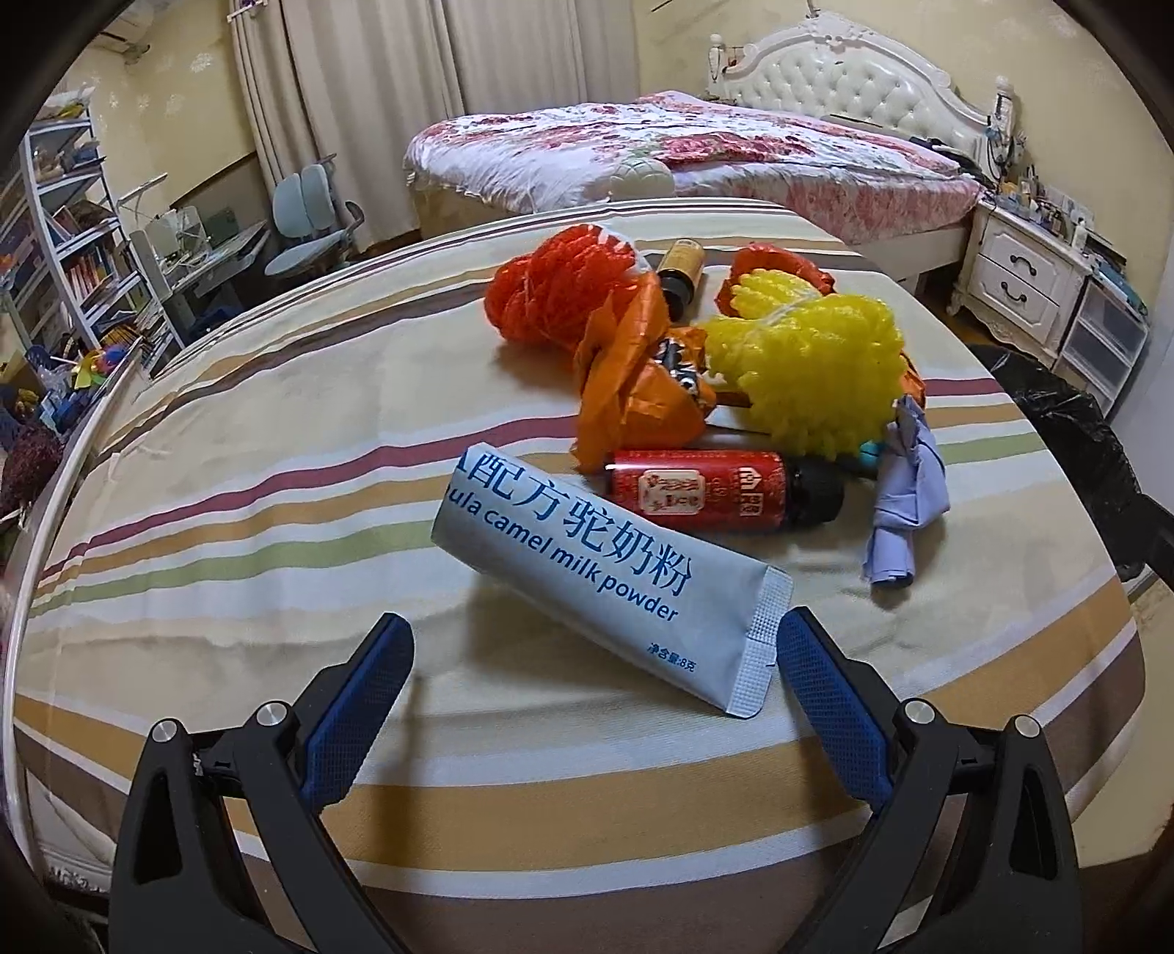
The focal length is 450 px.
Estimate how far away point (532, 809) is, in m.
0.09
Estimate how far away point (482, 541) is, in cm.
9.9
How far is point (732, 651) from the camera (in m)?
0.10
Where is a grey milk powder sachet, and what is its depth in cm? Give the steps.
Position in the image: (602, 573)
Edges: (587, 637), (639, 516)
Apparent span = √((639 − 587)² + (637 − 516)²) = 132 px
Physical span ≈ 3.1 cm
Depth = focal length × physical span / apparent span = 450 × 3.1 / 132 = 10.6 cm
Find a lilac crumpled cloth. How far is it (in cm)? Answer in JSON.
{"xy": [907, 500], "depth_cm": 11.1}
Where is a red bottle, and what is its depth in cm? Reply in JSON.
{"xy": [705, 489], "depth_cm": 11.8}
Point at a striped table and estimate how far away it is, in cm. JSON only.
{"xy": [221, 514], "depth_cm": 16.3}
